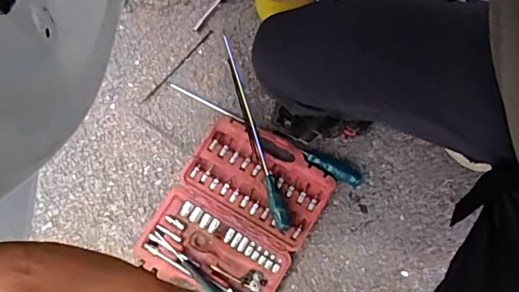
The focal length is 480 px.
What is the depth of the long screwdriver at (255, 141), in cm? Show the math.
Opposite edges: (223, 36), (287, 230)
True size parallel to the image plane ≈ 37.7 cm
Apparent size = √((287 − 223)² + (230 − 36)²) = 204 px
Distance from the camera = focal length × true size ÷ apparent size = 480 × 37.7 ÷ 204 = 88.7 cm
